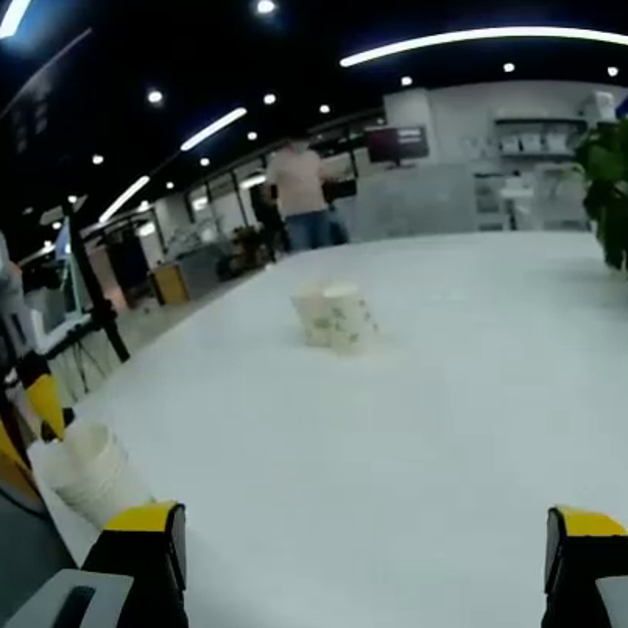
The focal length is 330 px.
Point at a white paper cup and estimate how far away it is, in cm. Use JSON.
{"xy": [354, 329], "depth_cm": 40.8}
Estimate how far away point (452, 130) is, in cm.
392.6
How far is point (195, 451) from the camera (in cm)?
31.8
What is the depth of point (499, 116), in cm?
342.3
